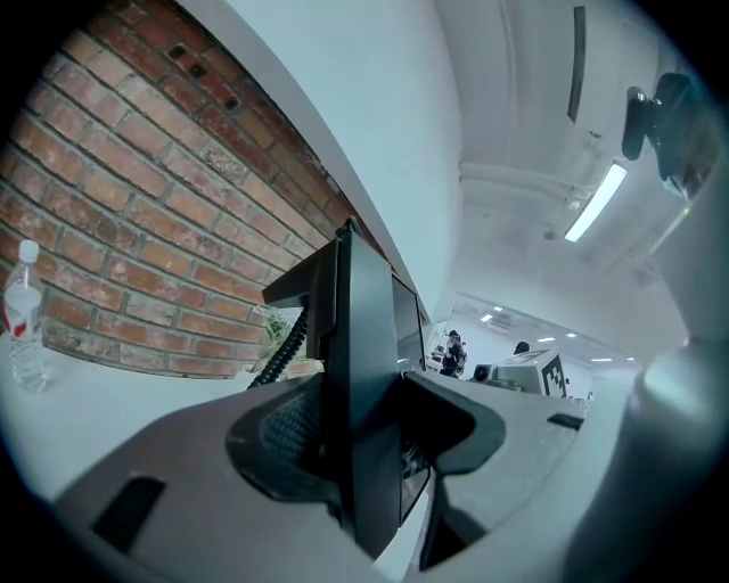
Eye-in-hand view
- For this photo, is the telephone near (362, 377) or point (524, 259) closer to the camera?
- The telephone near (362, 377).
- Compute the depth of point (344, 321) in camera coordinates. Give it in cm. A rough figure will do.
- 8 cm.
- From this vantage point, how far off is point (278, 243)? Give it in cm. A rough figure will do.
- 45 cm.
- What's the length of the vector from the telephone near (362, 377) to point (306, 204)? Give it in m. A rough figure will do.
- 0.54 m.
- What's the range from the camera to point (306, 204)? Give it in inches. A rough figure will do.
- 19 in.
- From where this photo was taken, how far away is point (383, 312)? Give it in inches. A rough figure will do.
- 4 in.
